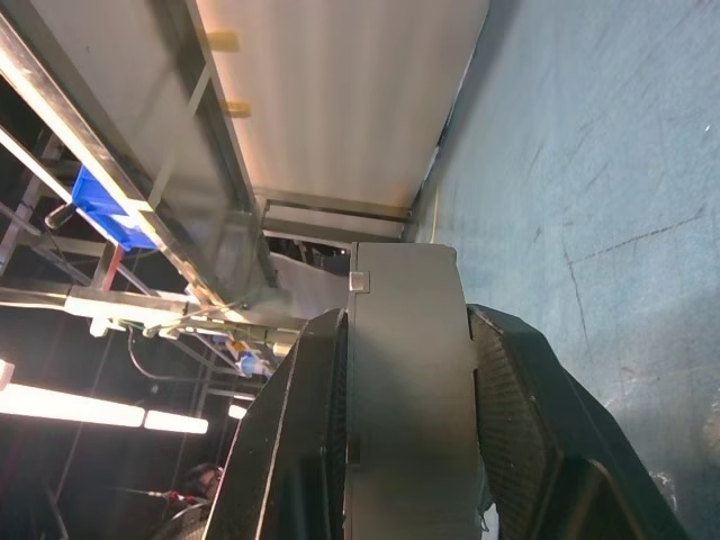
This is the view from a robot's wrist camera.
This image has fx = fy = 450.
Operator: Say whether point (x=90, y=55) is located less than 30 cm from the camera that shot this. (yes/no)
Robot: no
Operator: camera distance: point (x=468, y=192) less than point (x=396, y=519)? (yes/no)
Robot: no
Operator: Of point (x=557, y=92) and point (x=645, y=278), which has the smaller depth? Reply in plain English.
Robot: Point (x=645, y=278) is nearer.
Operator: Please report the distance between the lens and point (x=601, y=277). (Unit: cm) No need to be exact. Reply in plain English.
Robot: 22 cm from the camera.
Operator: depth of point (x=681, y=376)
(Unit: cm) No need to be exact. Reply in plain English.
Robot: The camera is 16 cm from point (x=681, y=376).
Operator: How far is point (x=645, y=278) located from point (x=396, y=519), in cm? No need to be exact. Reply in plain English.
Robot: Estimated: 16 cm.
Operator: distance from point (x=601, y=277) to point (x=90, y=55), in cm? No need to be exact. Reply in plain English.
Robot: Somewhere around 47 cm.
